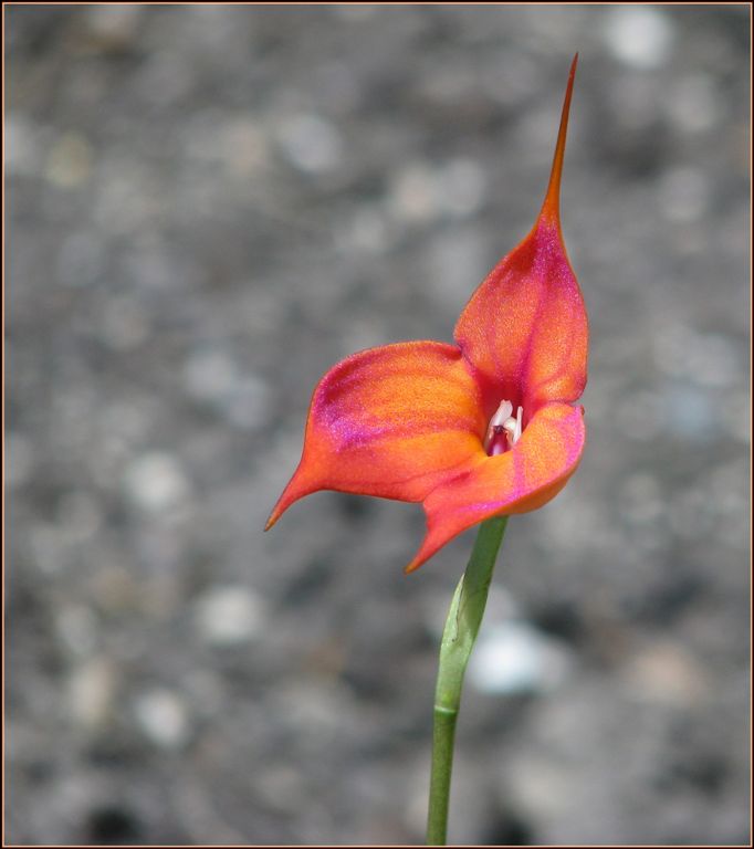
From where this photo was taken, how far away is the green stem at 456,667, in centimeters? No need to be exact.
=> 28
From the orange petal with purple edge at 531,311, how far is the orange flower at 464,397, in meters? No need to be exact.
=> 0.02
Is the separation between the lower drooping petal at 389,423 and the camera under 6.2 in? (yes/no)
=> no
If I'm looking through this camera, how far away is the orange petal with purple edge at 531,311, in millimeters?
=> 280
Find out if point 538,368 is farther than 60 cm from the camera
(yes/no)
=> no
